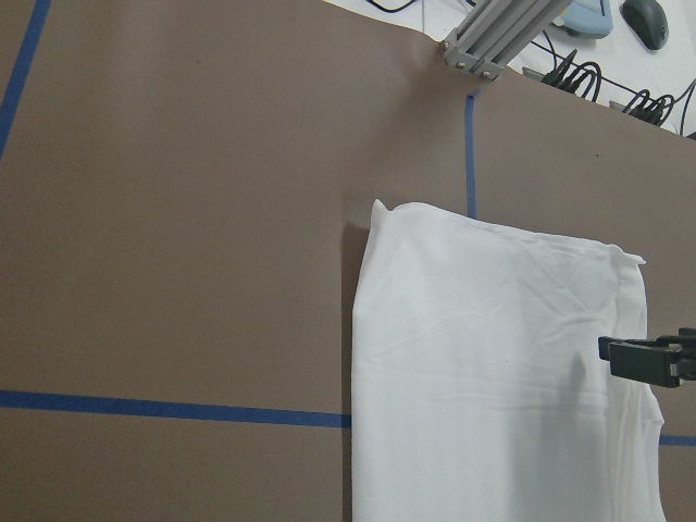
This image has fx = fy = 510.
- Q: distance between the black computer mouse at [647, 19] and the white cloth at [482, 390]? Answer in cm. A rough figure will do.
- 84 cm.
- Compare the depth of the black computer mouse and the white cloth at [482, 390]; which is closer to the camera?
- The white cloth.
